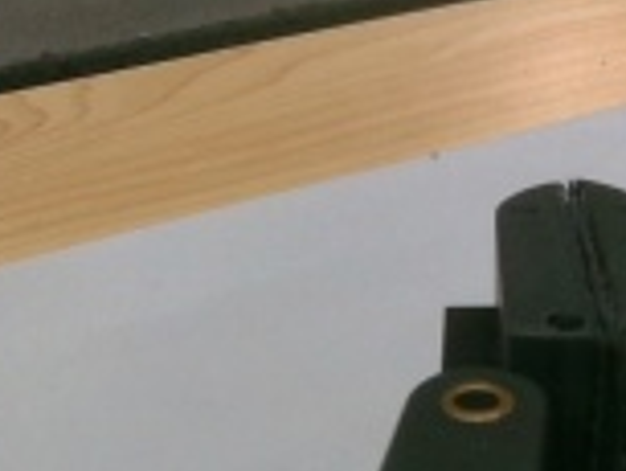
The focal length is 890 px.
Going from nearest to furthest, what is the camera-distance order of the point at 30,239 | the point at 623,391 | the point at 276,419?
1. the point at 623,391
2. the point at 276,419
3. the point at 30,239

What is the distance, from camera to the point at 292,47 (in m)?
0.335

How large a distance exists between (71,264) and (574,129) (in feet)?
0.485

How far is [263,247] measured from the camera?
242mm

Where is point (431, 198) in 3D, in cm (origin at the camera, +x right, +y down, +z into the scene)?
(3.4, -1.0, 24.9)

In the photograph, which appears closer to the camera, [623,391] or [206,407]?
[623,391]

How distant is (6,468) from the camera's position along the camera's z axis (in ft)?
0.678

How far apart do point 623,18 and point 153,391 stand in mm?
235

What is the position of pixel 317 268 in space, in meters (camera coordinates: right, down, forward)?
(0.002, 0.008, 0.236)

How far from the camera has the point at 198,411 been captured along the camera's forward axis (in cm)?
21.1

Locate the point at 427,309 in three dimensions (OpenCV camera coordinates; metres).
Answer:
(0.030, 0.019, 0.225)

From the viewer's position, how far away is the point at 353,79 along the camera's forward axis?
0.320 metres

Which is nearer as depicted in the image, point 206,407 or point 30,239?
point 206,407

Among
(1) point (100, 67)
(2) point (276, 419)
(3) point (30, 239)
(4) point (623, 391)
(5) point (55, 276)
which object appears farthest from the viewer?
(1) point (100, 67)

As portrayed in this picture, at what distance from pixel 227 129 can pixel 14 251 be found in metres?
0.076

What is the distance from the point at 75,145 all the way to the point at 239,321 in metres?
0.109

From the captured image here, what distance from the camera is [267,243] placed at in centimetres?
24.3

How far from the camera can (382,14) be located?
141.6 centimetres

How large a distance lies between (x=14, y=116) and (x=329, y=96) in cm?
10.3

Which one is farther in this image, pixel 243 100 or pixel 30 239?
pixel 243 100

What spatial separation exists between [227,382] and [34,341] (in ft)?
0.158

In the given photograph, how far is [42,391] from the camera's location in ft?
0.718

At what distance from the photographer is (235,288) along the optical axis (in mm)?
234
